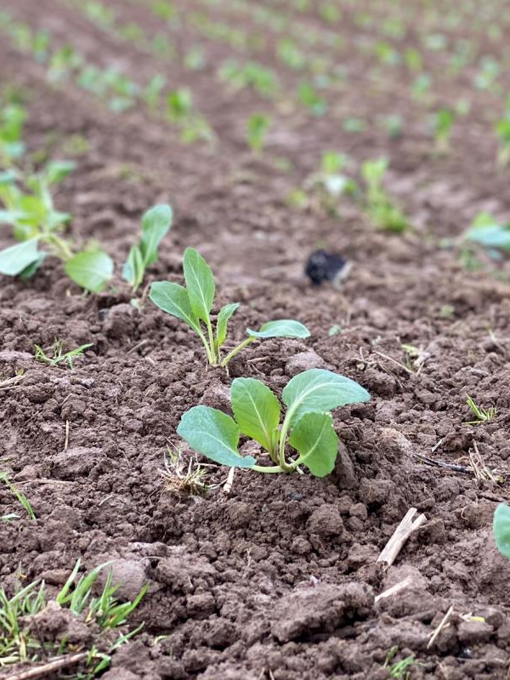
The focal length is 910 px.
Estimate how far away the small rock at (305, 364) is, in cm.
231.4
